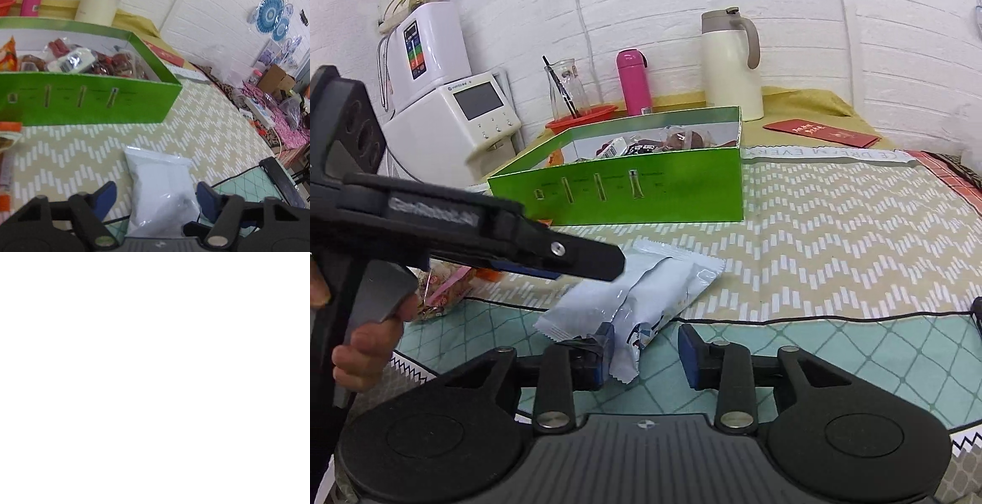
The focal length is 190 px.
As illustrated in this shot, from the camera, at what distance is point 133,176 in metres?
0.186

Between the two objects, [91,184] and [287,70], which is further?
[287,70]

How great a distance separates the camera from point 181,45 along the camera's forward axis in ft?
2.873

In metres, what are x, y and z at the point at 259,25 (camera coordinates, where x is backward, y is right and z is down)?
(-0.960, 0.647, -0.650)

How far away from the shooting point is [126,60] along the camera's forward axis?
0.811ft

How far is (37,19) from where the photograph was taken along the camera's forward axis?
0.829 ft

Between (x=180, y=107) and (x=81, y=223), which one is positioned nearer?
(x=81, y=223)

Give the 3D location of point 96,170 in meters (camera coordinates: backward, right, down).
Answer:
(-0.182, -0.059, 0.044)

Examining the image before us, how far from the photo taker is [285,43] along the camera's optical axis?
1.207 metres

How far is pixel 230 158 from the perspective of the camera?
29.4 cm

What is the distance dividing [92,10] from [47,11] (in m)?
0.175

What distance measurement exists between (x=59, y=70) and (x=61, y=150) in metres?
0.093

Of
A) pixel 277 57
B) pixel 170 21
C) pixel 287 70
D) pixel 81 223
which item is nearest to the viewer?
pixel 81 223

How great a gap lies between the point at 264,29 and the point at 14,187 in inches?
55.05

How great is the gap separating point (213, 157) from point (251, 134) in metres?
0.184

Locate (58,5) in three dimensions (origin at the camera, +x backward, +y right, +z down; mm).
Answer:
(-495, -327, -409)

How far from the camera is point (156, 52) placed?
0.541m

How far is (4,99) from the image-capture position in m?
0.142

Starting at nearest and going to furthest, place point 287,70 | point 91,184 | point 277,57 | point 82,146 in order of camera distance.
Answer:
point 91,184
point 82,146
point 277,57
point 287,70

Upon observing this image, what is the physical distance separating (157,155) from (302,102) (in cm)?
162.7

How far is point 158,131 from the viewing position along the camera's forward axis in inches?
10.57

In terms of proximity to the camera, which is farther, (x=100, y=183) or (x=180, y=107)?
(x=180, y=107)

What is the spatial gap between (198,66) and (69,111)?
0.832 meters
